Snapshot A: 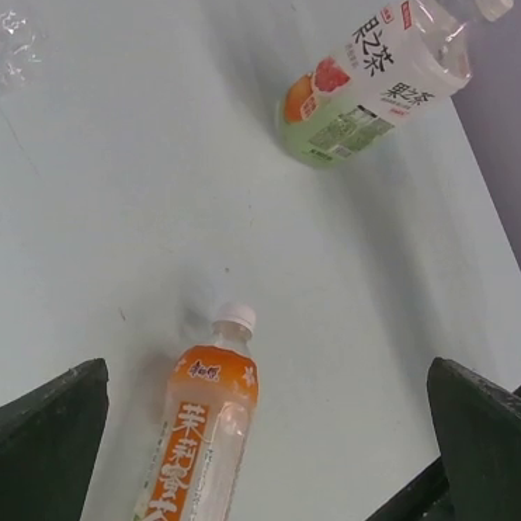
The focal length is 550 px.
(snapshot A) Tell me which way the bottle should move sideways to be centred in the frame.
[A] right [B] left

[B]

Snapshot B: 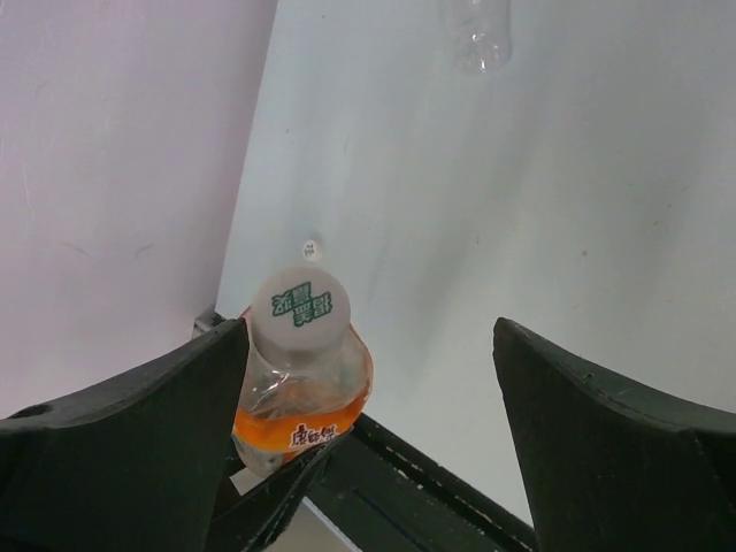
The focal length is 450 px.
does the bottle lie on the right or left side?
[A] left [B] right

[B]

